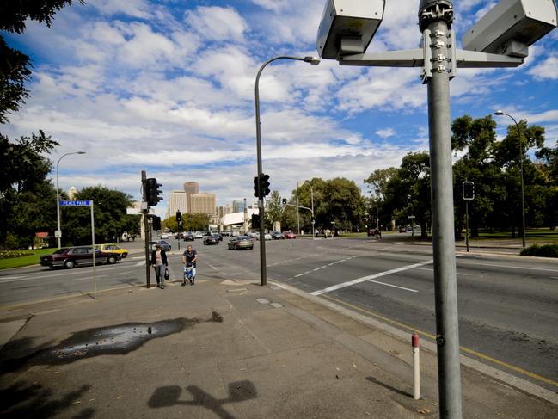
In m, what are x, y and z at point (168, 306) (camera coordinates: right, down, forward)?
(-3.25, 2.87, 9.63)

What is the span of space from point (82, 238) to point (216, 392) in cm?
5978

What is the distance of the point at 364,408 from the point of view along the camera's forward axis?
3991 millimetres

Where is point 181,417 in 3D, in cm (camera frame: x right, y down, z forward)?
(-118, 252, 394)

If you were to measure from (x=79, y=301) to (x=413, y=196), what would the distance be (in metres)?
39.1

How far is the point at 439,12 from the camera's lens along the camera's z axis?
232 cm

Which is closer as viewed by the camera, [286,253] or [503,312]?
[503,312]

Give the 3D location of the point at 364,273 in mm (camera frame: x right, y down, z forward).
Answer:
(3871, 2897, 14824)

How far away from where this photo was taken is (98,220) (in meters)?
56.2

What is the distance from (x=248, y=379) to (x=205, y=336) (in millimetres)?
2212

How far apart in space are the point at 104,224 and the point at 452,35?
210ft

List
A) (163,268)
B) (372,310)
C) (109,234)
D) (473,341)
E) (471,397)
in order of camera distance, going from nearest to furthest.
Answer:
(471,397)
(473,341)
(372,310)
(163,268)
(109,234)

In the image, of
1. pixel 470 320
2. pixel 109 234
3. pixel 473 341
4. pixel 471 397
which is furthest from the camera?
pixel 109 234

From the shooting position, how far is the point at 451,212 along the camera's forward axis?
226 centimetres

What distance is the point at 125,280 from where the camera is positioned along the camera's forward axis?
16.6m

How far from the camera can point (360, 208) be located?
231 feet

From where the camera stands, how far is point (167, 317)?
8457 millimetres

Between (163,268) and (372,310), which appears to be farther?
(163,268)

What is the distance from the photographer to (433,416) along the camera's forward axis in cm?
376

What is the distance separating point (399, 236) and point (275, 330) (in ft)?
182

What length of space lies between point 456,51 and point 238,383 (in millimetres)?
4766

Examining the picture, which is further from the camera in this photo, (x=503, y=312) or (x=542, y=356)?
(x=503, y=312)

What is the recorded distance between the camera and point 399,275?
44.5ft
